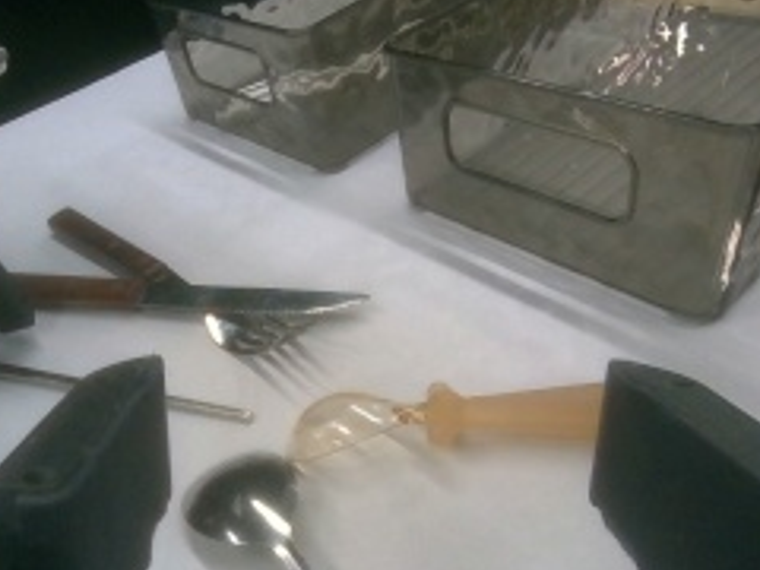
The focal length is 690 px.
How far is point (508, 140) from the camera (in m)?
0.341
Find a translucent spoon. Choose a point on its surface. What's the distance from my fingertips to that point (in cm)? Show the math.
Where the fingertips would meet: pixel (373, 395), depth ≈ 11.2 cm
Translucent spoon: pixel (546, 413), depth ≈ 21.6 cm
Forward = object depth - fingertip depth = 21.6 - 11.2 = 10.4 cm
Right of the fingertips ≈ 6.2 cm
Down from the fingertips ≈ 1.2 cm
Straight-line distance = √(forward² + right² + down²) = √(10.4² + 6.2² + 1.2²) = 12.2 cm
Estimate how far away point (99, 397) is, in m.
0.084
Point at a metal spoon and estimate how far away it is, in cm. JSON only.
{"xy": [242, 498], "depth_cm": 21.6}
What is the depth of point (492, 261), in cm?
29.3
